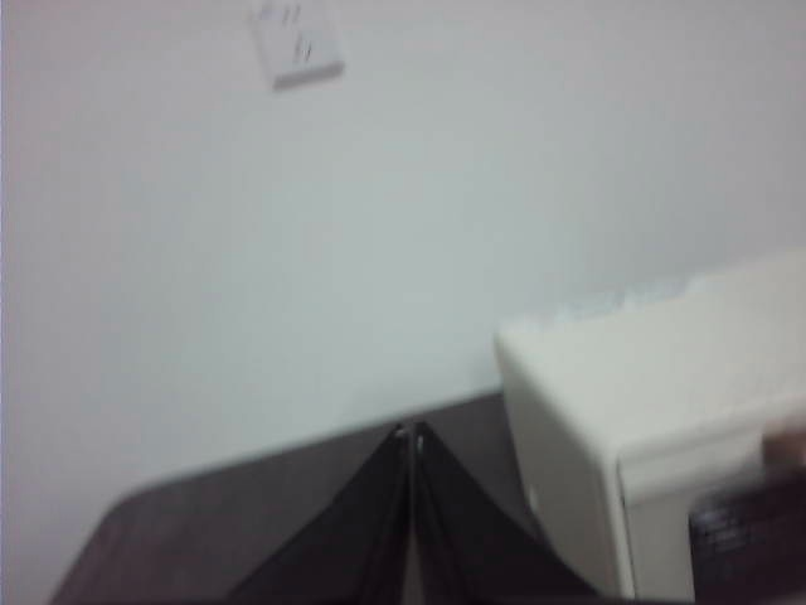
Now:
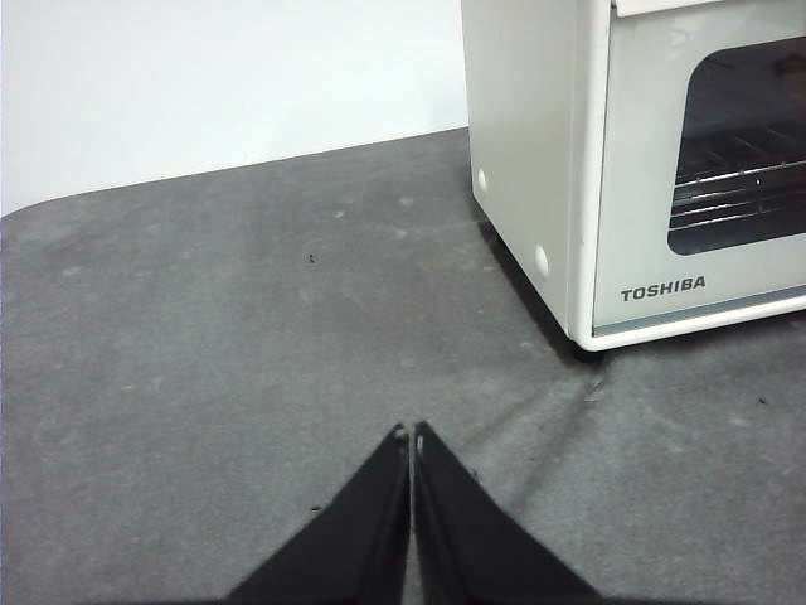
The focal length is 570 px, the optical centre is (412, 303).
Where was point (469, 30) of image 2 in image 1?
[508, 394]
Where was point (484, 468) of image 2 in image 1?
out of view
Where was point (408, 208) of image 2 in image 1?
hidden
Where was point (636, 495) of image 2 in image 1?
out of view
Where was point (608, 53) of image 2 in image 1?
[624, 523]
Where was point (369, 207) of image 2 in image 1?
hidden
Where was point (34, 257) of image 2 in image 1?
[145, 565]
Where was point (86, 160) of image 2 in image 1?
[182, 451]
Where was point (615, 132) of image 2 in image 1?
[639, 566]
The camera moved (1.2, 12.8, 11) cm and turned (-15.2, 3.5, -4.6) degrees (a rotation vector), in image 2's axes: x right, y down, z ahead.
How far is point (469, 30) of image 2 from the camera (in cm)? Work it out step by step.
Match in image 1: (508, 394)
Lens distortion: small
Without the rotation = (508, 394) rotated by (15.2, -3.5, 4.6) degrees = (470, 248)
Disparity in y = 248 - 30 = 218 px
Pixels from centre = 248 - 303 = -55 px
Depth = (focal length * move down - pixels from centre * move ahead) / disparity = (570 * 12.8 - (-55) * 11) / 218 = (7296 - (-605)) / 218 = 7901 / 218 = 36.2 cm
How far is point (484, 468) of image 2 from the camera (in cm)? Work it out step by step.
Match in image 1: out of view, so can't triangulate
Estimated depth ≈ 26.3 cm
